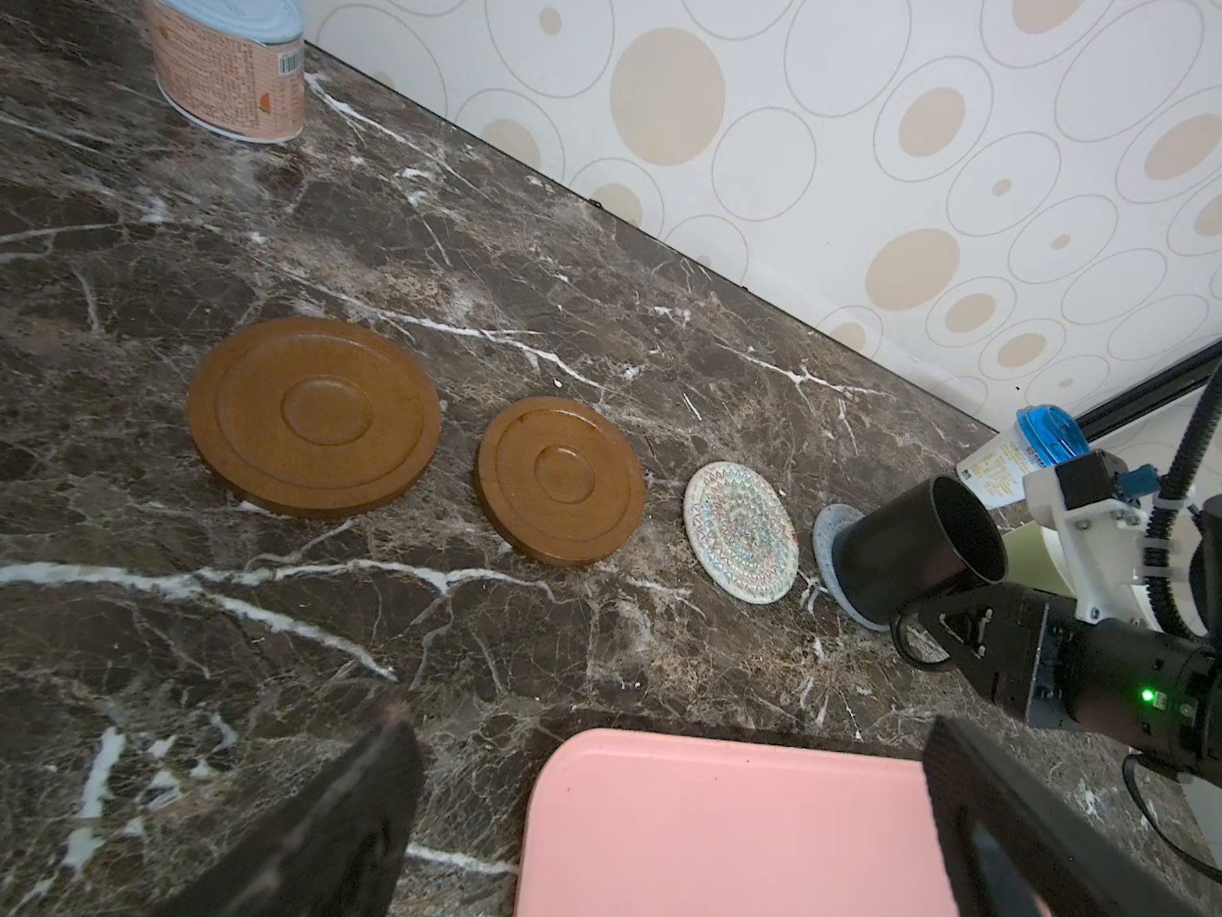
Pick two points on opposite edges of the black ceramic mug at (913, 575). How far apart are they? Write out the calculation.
Actual span ≈ 12.1 cm
Opposite edges: (870, 619), (983, 506)
Span in pixels = √((983 − 870)² + (619 − 506)²) = 160 px
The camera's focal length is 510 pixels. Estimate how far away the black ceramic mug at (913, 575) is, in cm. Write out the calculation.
Distance = focal length × actual span ÷ span in pixels = 510 × 12.1 ÷ 160 = 38.6 cm
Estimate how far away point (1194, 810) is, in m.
0.575
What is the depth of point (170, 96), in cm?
31.0
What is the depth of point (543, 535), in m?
0.295
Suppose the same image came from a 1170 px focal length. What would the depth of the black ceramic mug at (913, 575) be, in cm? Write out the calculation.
Distance = focal length × actual span ÷ span in pixels = 1170 × 12.1 ÷ 160 = 88.5 cm
